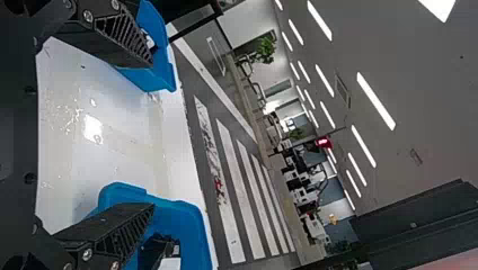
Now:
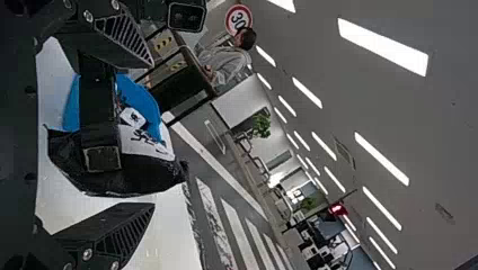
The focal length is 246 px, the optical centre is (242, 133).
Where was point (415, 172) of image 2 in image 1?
[403, 119]
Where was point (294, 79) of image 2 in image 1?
[309, 3]
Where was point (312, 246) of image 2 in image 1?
[294, 171]
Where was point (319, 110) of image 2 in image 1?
[328, 43]
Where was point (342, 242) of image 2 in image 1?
[321, 171]
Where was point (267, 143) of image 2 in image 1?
[269, 69]
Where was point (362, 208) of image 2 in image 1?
[346, 144]
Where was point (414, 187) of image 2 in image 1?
[398, 131]
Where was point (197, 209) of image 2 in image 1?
[193, 125]
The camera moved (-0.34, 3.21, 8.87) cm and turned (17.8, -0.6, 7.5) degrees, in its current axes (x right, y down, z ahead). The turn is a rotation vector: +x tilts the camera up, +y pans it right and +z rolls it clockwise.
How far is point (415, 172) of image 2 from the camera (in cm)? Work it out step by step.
In image 1: (403, 119)
Lens distortion: small
Corrected for the turn = (403, 119) rotated by (-17.8, 0.6, -7.5) degrees = (411, 175)
Shift in x = 411 - 415 = -4 px, too small to triangulate
Depth by eye ≈ 370.5 cm
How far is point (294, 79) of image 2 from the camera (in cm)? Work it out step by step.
In image 1: (309, 3)
Lens distortion: small
Corrected for the turn = (309, 3) rotated by (-17.8, 0.6, -7.5) degrees = (293, 82)
Shift in y = 82 - 79 = 3 px, too small to triangulate
Depth by eye ≈ 622.4 cm
